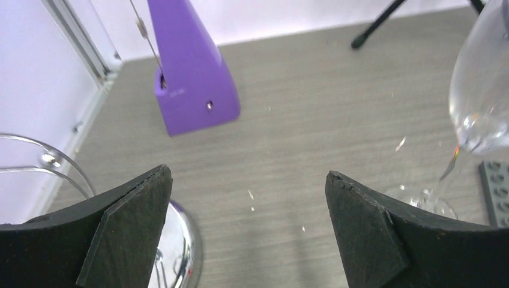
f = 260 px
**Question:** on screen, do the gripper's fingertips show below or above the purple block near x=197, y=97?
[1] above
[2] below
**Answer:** 2

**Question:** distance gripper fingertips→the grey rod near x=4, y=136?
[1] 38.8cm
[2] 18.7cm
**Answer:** 1

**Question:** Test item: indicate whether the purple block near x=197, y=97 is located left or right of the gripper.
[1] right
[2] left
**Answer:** 2

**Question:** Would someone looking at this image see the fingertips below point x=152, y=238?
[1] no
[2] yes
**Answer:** 1

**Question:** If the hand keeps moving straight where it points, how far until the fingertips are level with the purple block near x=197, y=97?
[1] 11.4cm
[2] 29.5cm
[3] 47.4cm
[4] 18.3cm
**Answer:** 4

